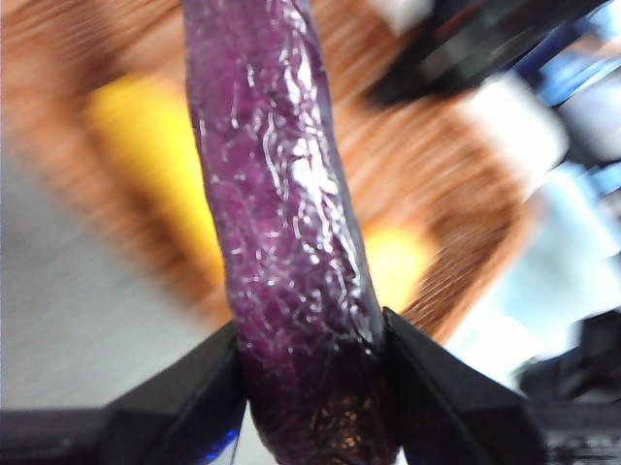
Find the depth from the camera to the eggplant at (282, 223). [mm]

98 mm

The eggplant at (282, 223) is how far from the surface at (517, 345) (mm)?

503 mm

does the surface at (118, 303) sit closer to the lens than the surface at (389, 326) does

no

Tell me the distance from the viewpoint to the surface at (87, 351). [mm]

334 mm

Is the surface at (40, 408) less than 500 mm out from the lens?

yes

